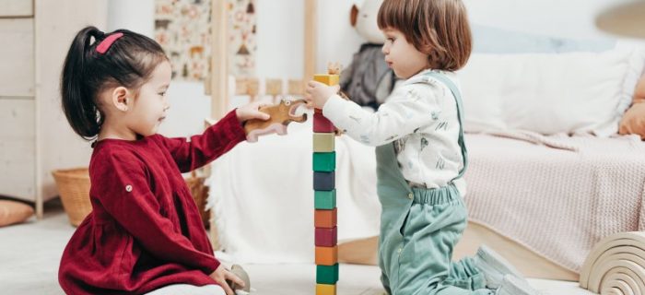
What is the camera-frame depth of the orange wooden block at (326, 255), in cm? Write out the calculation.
Edges: (314, 255), (337, 255)
Real span across the line of sight ~ 4.7 cm
Apparent span = 337 - 314 = 23 px
Focal length ~ 690 px
Distance = focal length * real span / apparent span = 690 * 4.7 / 23 = 141.0 cm
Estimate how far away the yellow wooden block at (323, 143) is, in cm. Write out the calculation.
Edges: (313, 142), (334, 142)
Real span across the line of sight ~ 4.5 cm
Apparent span = 334 - 313 = 21 px
Distance = focal length * real span / apparent span = 690 * 4.5 / 21 = 147.9 cm
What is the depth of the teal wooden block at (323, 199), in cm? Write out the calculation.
Edges: (314, 199), (336, 199)
Real span across the line of sight ~ 4.6 cm
Apparent span = 336 - 314 = 22 px
Distance = focal length * real span / apparent span = 690 * 4.6 / 22 = 144.3 cm
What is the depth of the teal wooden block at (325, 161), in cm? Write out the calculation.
Edges: (312, 162), (335, 162)
Real span across the line of sight ~ 4.7 cm
Apparent span = 335 - 312 = 23 px
Distance = focal length * real span / apparent span = 690 * 4.7 / 23 = 141.0 cm
